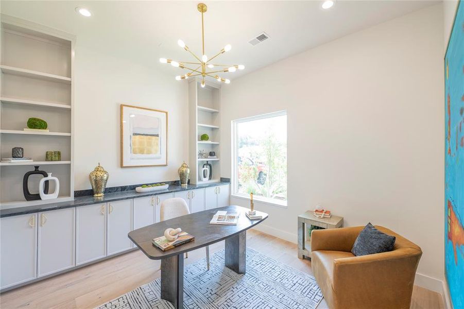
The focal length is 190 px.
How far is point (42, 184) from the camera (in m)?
2.400
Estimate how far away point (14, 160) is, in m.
2.226
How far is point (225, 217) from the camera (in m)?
2.186
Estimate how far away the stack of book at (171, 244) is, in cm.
156.0
